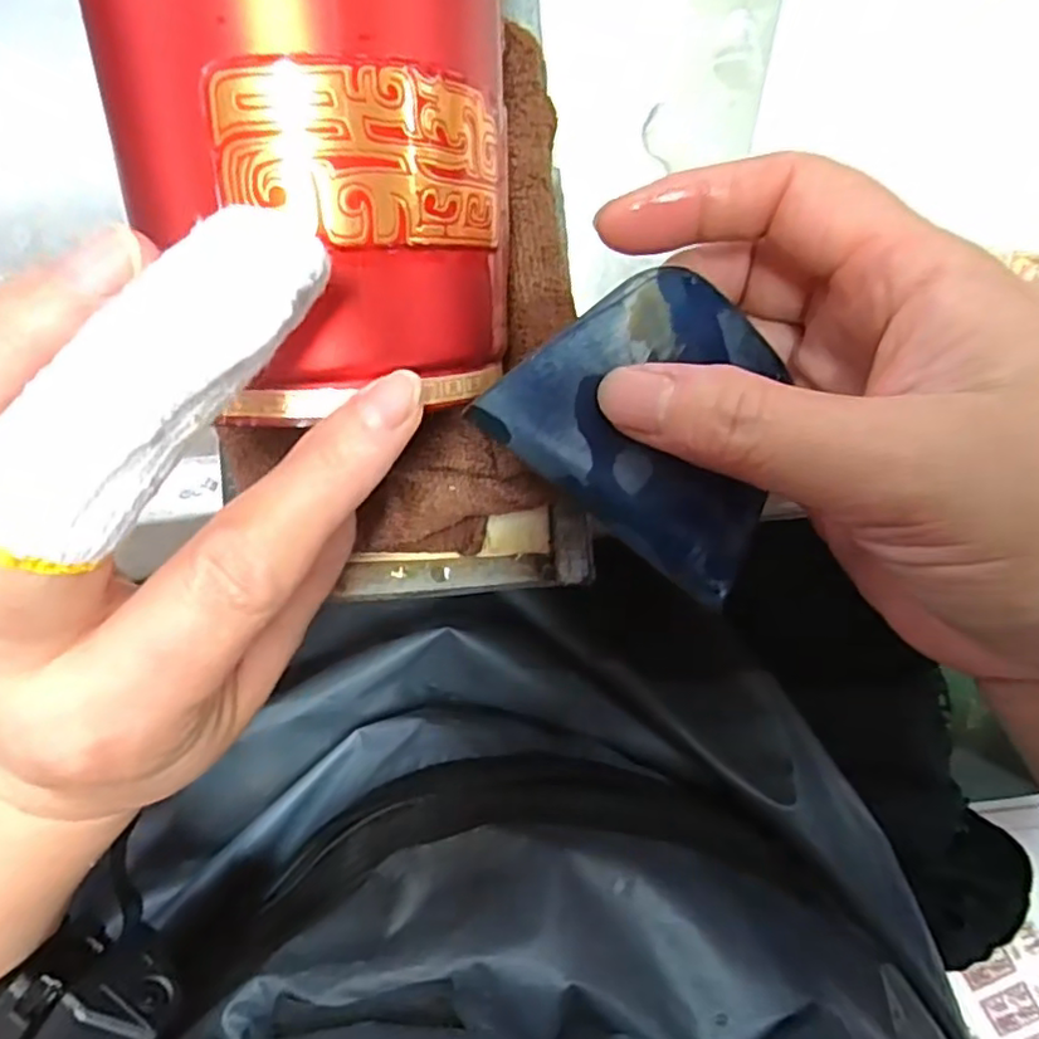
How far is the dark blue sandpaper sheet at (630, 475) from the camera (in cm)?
17.4
